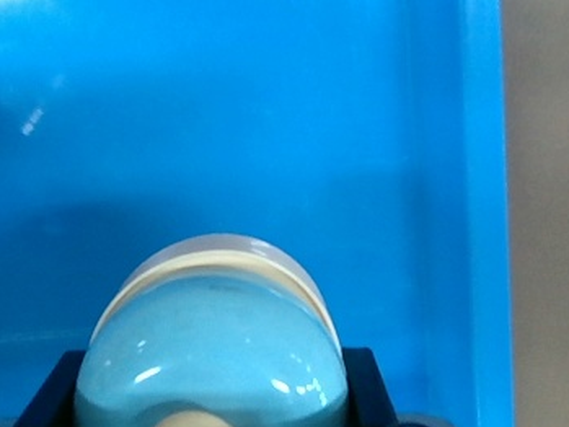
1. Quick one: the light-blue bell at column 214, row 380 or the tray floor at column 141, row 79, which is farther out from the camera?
the tray floor
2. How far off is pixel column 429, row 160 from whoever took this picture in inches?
approximately 9 in
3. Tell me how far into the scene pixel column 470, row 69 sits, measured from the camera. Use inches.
approximately 8 in
